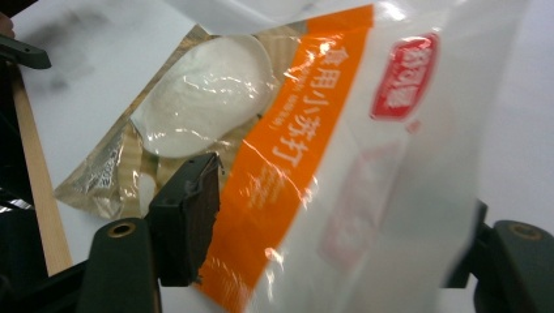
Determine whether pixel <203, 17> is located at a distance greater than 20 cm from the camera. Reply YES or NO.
YES
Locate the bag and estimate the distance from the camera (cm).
<216, 98>, 17.6 cm
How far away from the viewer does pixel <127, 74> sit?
24.5 cm
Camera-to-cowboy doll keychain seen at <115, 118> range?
Not in frame
